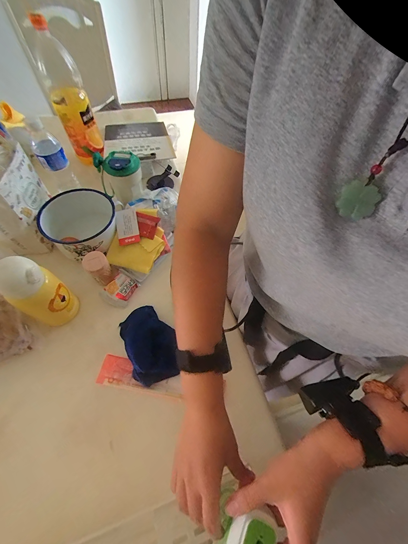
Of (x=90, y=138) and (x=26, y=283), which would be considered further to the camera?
(x=90, y=138)

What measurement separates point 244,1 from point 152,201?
18.92 inches

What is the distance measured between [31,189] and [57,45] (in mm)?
317

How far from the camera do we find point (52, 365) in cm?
49.3

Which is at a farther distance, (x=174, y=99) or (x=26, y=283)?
(x=174, y=99)

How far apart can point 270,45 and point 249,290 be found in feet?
1.019

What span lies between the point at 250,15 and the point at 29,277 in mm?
432

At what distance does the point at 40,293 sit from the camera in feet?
1.427

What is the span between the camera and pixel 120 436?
42.8 centimetres

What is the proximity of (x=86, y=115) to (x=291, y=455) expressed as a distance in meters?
0.837

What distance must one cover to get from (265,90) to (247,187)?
0.225ft

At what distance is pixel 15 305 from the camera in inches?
16.25

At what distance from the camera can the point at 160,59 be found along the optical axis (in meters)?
1.761

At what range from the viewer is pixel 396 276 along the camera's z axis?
14.3 cm

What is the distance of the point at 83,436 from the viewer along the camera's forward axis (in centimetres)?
42.6

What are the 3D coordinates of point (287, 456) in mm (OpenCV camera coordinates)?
(94, 208, 259)

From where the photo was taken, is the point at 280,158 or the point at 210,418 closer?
the point at 280,158

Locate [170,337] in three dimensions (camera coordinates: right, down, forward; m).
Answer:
(-0.071, 0.139, 0.485)

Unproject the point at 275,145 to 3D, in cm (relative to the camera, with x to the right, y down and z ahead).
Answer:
(5.3, -9.3, 16.9)

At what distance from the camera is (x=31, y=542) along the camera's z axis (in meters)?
0.340

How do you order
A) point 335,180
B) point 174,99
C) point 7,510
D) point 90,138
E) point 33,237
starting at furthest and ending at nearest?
point 174,99, point 90,138, point 33,237, point 7,510, point 335,180

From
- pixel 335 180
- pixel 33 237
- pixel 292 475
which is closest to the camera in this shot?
pixel 335 180

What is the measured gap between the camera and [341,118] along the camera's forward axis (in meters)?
0.142
